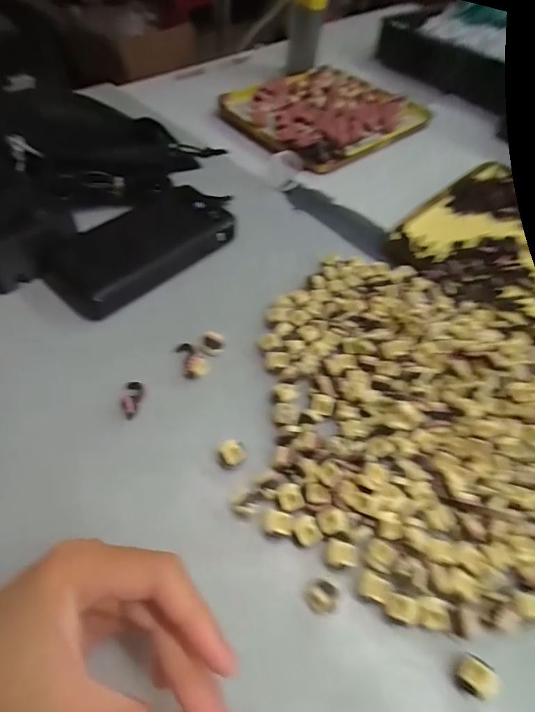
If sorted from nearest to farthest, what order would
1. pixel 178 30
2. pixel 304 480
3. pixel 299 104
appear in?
pixel 304 480 < pixel 299 104 < pixel 178 30

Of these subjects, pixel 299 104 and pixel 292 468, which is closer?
pixel 292 468

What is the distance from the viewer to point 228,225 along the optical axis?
35.8 centimetres

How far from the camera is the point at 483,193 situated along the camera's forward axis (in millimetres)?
438

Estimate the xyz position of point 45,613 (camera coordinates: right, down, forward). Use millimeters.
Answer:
(-84, 97, 149)

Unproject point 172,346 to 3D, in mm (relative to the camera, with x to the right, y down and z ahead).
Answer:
(-72, -7, 298)

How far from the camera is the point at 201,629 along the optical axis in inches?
5.81

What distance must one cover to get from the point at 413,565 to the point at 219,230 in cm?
29.3

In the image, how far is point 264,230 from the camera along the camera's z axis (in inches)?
15.26

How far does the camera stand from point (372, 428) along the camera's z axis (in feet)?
0.863

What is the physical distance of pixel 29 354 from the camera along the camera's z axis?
287mm

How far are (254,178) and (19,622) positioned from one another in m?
0.420

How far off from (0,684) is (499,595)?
23.5cm

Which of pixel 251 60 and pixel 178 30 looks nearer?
pixel 251 60

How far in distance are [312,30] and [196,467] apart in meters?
0.625

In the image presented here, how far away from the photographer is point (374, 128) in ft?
1.675

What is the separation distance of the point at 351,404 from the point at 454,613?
0.128m

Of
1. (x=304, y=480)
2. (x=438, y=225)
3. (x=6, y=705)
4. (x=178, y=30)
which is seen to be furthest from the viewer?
(x=178, y=30)

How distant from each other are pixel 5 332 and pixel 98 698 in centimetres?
24.6

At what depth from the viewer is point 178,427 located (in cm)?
26.7

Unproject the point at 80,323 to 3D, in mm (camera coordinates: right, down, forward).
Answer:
(-144, -25, 304)

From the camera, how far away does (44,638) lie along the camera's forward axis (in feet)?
0.481
